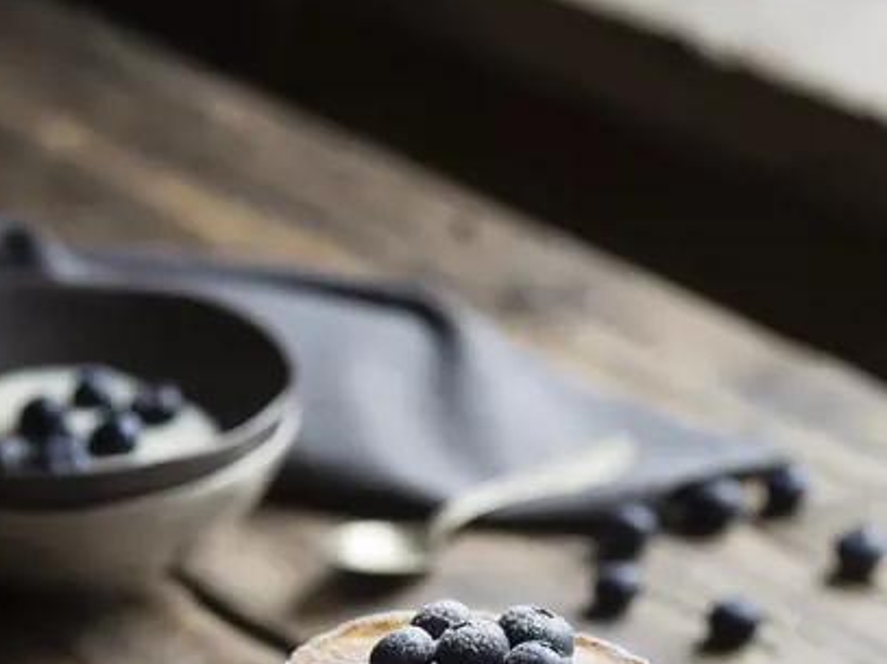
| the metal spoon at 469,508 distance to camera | 94.1 cm. |
